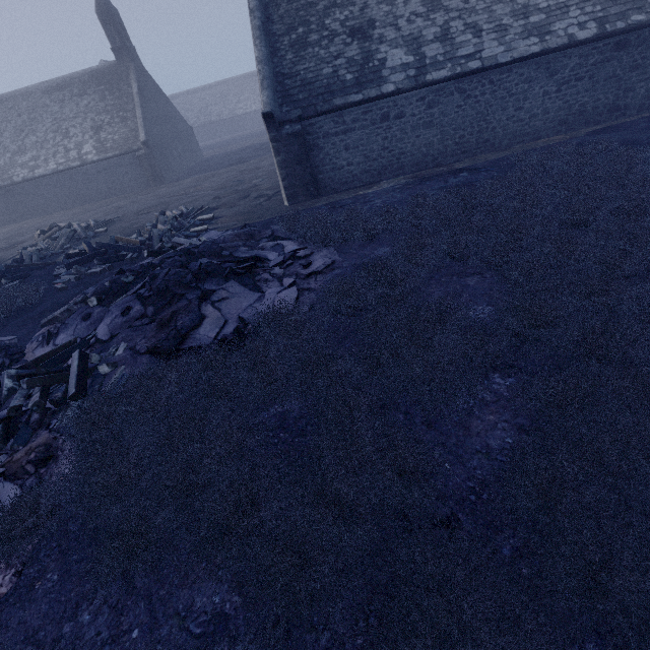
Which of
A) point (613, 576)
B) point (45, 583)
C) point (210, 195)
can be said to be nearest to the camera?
point (613, 576)

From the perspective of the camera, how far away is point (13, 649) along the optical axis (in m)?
3.04

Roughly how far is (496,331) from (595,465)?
2.01m

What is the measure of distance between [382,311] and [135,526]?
437cm

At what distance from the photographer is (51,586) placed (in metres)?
3.42

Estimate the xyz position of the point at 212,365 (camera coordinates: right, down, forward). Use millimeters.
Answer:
(-1899, 679, 5500)

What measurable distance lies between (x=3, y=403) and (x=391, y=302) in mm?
7327

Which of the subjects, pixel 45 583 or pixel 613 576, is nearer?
pixel 613 576

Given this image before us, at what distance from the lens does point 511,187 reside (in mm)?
8609

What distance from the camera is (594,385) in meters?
3.50

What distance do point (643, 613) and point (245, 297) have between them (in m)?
6.79

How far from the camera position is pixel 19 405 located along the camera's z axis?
17.5ft

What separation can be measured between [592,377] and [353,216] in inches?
295

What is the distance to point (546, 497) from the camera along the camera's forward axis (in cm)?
287

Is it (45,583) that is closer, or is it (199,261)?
(45,583)

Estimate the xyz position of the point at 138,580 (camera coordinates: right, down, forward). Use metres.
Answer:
(-1.88, 2.57, 3.28)

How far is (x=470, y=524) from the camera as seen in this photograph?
115 inches

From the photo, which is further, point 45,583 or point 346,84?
point 346,84

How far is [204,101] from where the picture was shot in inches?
2557

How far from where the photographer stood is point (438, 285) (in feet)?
20.6

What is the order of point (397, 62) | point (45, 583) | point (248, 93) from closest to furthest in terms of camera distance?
point (45, 583), point (397, 62), point (248, 93)

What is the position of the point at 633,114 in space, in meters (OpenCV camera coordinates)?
(11.93, -8.16, 12.58)

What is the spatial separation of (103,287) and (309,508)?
320 inches
